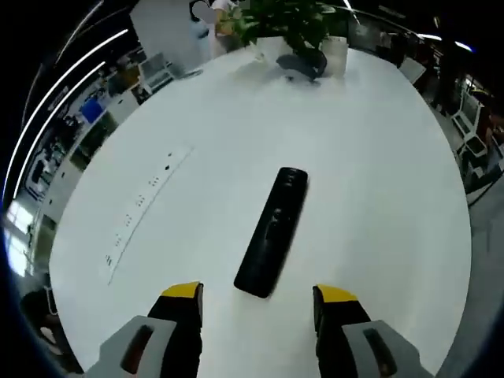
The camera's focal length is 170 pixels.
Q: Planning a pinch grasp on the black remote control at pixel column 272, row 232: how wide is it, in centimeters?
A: Roughly 4.2 cm.
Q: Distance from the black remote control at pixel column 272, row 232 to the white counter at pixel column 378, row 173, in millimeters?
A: I'd say 178 mm.
